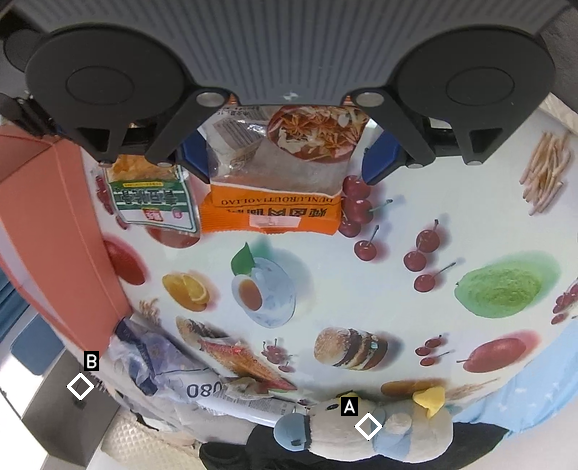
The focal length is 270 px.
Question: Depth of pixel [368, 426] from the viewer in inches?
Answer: Around 11.6 inches.

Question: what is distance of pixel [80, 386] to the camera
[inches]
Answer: Around 55.3 inches.

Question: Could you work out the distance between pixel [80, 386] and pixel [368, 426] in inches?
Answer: Around 88.5 inches.

